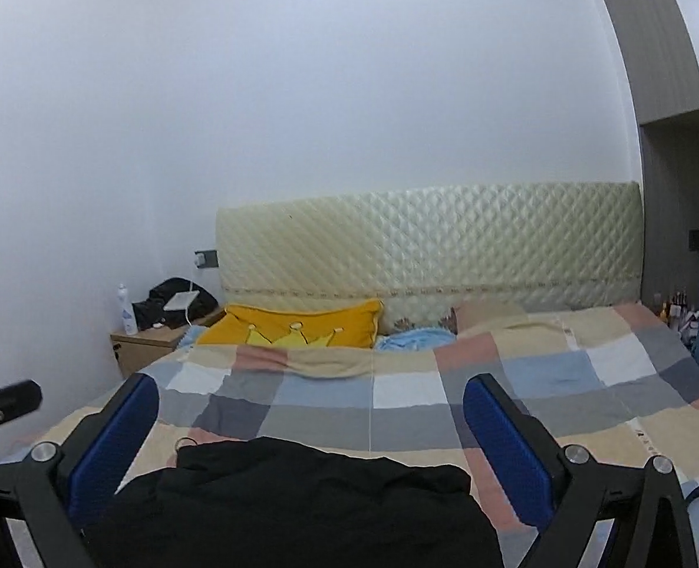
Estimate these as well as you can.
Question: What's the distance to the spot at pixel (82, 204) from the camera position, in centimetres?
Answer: Around 123.5 centimetres

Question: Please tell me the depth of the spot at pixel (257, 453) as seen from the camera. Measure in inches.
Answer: Around 19.2 inches

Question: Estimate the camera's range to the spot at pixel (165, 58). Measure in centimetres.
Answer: Around 142.6 centimetres

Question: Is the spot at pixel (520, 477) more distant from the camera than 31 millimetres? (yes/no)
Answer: Yes

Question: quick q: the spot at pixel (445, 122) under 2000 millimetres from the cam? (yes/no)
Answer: Yes

